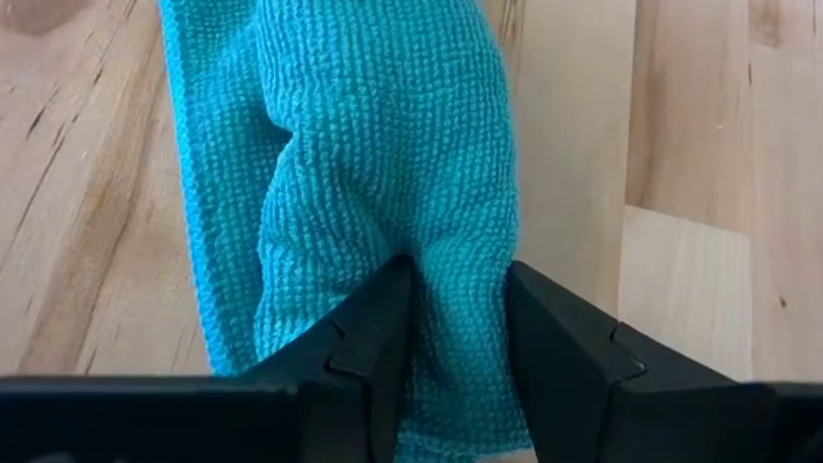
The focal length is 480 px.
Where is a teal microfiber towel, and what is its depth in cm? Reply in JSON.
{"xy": [338, 88], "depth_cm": 9.3}
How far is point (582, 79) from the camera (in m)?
0.133
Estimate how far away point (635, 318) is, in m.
0.122
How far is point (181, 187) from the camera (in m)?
0.101
